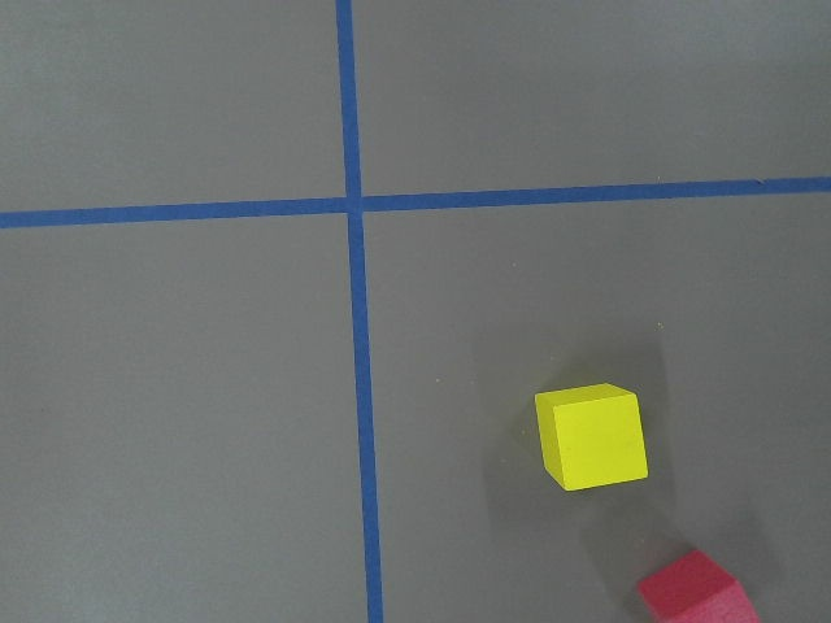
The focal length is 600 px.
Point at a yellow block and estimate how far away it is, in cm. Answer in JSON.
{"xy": [591, 438], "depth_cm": 34.6}
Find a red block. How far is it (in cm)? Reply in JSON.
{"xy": [694, 591], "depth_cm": 36.1}
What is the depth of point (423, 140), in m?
0.39
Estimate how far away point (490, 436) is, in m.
0.40
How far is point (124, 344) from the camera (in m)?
0.39
